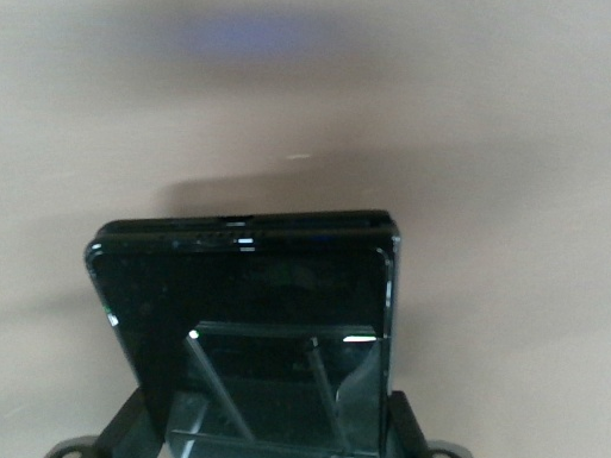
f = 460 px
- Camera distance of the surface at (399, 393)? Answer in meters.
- Around 0.144m.
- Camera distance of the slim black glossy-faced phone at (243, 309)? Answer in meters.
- Around 0.115m.
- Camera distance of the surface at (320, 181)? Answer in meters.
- Around 0.144m.
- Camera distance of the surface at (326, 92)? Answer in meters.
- Around 0.132m.
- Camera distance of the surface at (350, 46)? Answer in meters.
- Around 0.127m.
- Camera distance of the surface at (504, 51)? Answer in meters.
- Around 0.130m.
